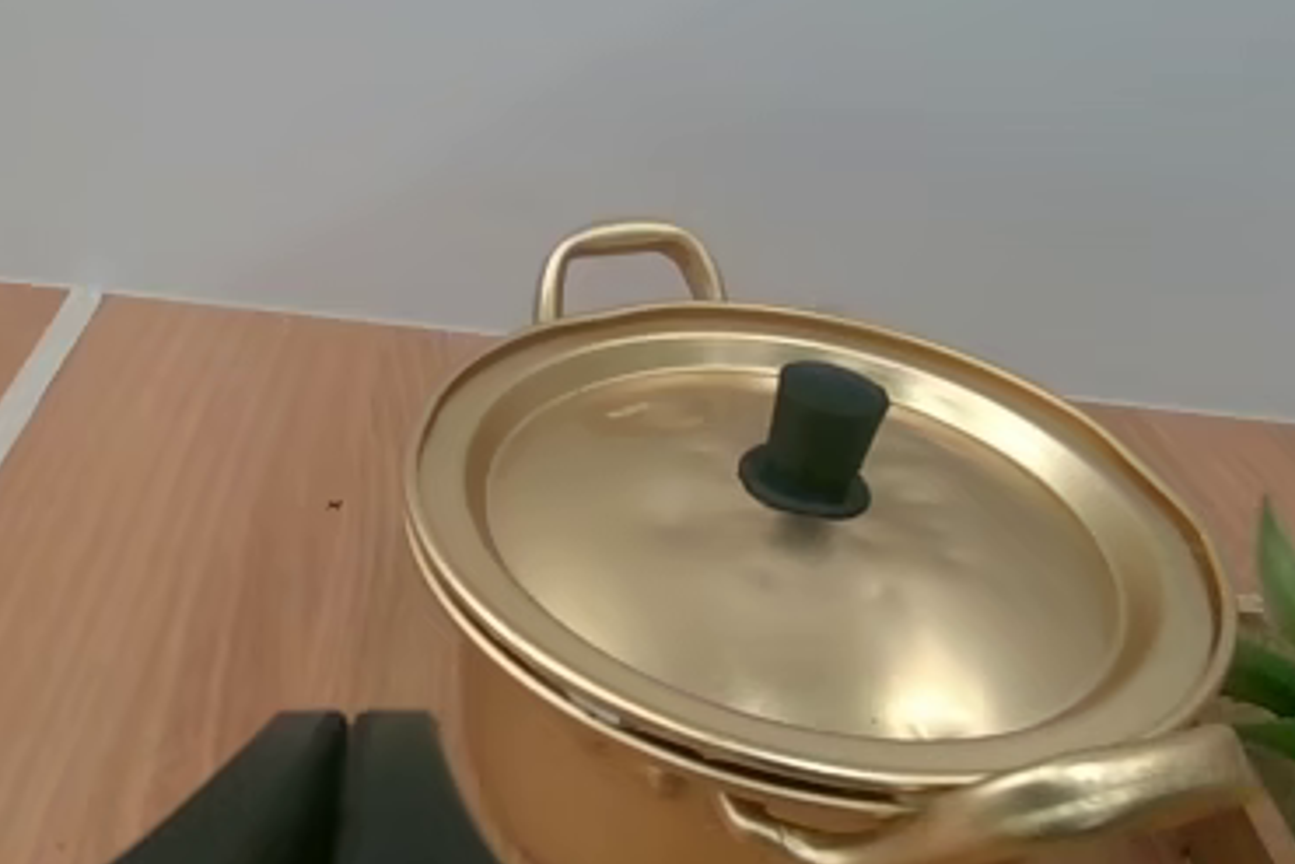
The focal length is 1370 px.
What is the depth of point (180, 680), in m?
0.328
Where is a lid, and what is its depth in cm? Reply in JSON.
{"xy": [810, 547], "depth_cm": 26.8}
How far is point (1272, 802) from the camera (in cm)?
29.4
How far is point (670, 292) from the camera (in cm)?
48.5
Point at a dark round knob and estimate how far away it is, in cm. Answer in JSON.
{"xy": [824, 425], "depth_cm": 26.9}
